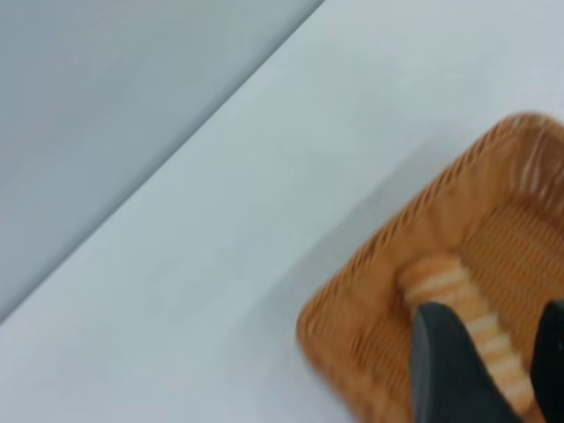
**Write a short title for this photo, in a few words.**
Gripper over a brown basket

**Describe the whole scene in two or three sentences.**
A brown, scallop-edged basket sits on a plain white surface at the lower right, holding a pale tan, ridged item that looks like bread or a pastry. Two dark gripper fingers reach in from the bottom right corner over the basket. The rest of the view is mostly empty white surface, with a greyish area beyond its edge at the upper left.

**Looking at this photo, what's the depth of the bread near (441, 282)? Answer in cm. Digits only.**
46

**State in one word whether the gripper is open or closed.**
Open

